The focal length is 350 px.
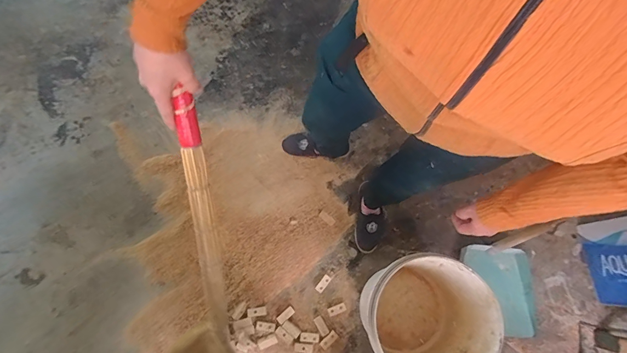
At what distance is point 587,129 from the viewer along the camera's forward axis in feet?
0.749

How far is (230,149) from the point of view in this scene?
132.7 centimetres

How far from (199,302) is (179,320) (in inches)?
3.31

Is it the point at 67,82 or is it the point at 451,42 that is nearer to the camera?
the point at 451,42

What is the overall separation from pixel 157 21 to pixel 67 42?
4.477 ft

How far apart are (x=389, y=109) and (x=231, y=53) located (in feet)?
3.704

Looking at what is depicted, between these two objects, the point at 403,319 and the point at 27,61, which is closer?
the point at 403,319

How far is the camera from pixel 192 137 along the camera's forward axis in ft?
1.783

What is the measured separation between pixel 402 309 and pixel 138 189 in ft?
3.283

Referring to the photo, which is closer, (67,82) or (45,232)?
(45,232)

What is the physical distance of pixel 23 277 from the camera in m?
1.184

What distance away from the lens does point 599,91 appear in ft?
0.674

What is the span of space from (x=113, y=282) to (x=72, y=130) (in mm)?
597

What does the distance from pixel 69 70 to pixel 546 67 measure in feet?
5.442

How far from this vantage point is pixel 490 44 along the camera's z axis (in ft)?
0.721

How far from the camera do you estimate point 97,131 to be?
1315 mm

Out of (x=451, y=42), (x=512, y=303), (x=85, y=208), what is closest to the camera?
(x=451, y=42)

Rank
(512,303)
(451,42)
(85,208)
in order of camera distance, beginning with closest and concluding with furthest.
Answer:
(451,42) < (512,303) < (85,208)

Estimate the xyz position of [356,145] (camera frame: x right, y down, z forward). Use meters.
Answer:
(0.163, -0.117, 1.344)

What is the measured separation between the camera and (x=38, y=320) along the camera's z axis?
1146 millimetres

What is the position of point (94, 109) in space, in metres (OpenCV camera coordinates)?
(-0.835, -0.256, 1.351)

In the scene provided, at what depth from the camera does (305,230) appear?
4.042 feet

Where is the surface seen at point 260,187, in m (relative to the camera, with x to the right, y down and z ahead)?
(-0.193, 0.041, 1.291)
